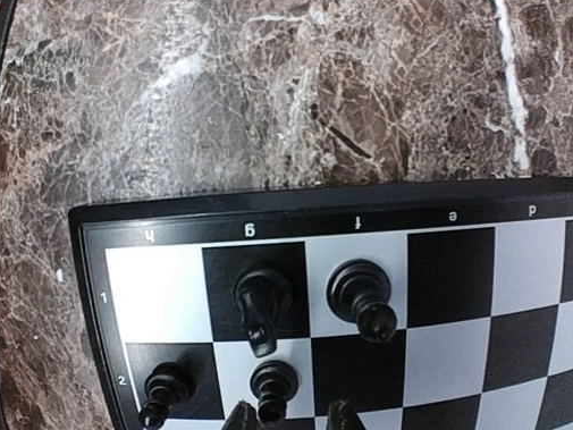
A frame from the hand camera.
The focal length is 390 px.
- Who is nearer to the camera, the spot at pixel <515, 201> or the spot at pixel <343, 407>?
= spot at pixel <343, 407>
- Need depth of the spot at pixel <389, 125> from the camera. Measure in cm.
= 12.8
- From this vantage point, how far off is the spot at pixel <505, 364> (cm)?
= 12.1
